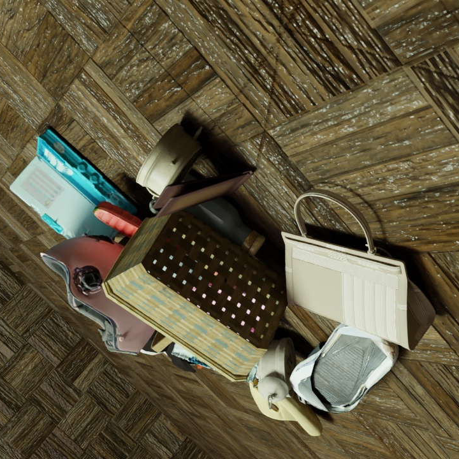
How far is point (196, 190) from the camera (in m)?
0.738
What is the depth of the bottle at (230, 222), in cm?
84.2
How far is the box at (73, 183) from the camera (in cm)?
113.4
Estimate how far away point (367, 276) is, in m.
0.664
